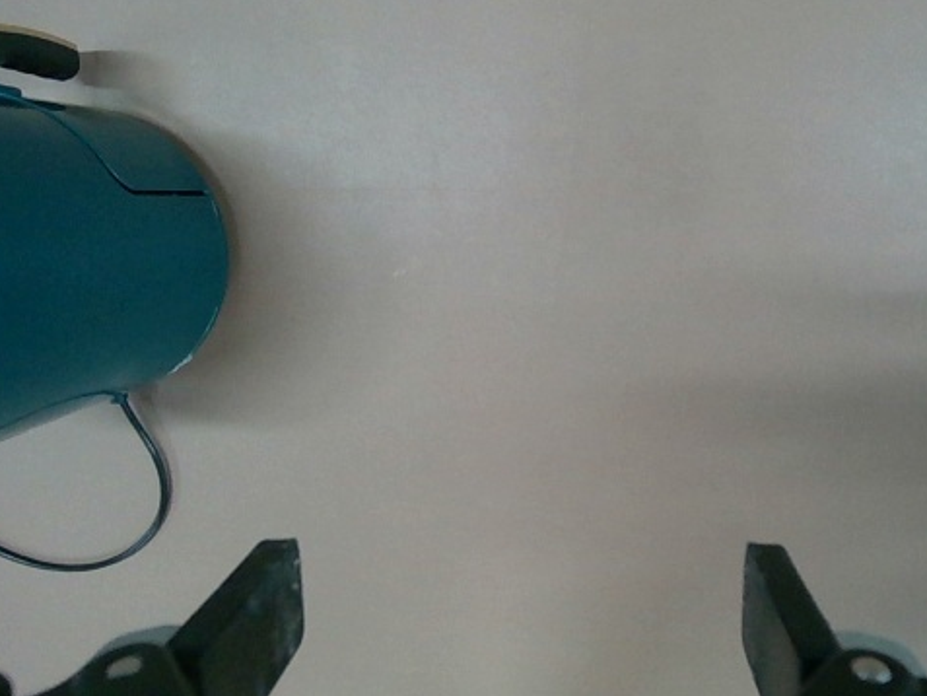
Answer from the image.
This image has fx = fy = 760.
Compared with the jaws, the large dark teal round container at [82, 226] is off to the left.
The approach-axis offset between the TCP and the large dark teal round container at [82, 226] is 11.8 inches.
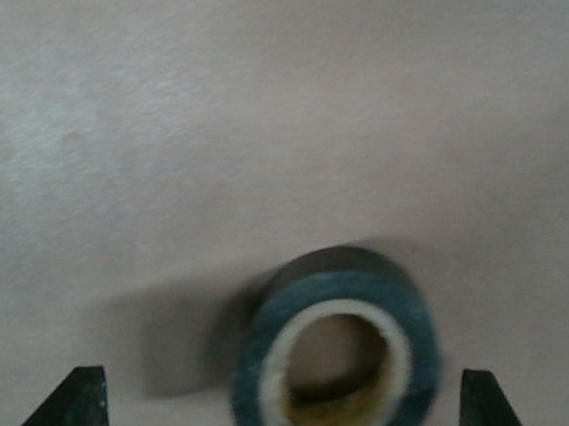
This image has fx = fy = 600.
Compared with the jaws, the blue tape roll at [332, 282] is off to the right.
